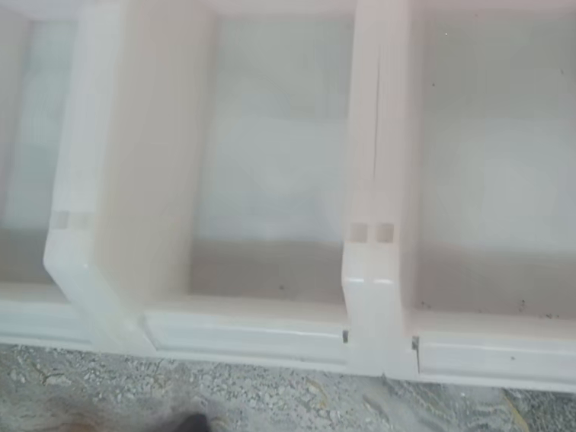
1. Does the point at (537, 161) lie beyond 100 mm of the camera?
Yes.
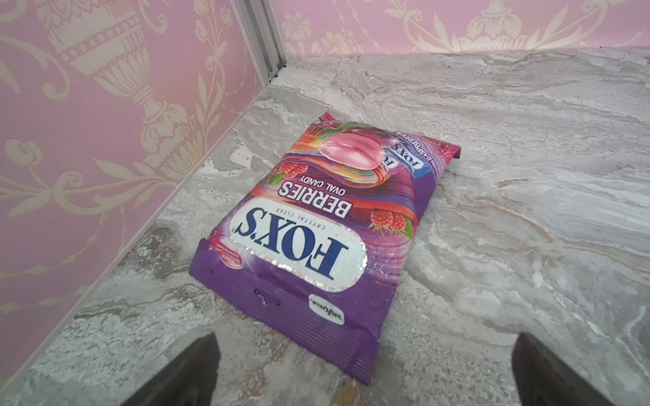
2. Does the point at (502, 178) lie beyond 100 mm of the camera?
Yes.
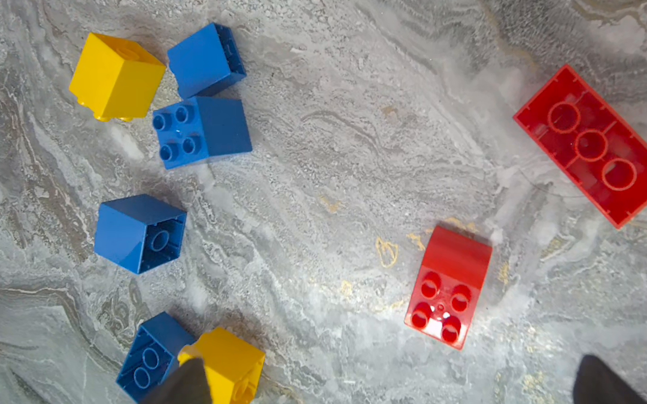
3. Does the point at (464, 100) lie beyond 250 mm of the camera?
No.
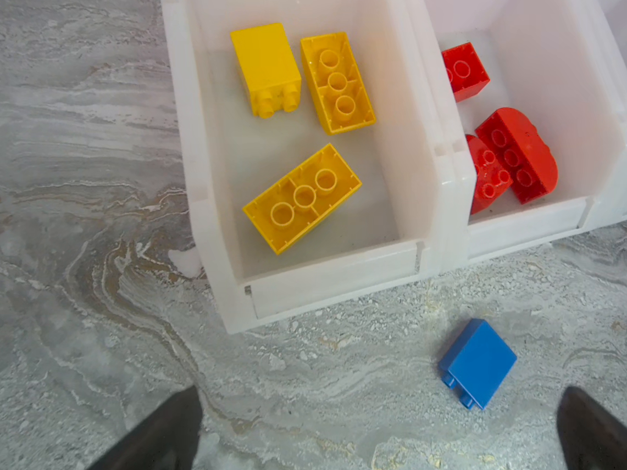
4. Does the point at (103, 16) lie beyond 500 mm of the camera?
No.
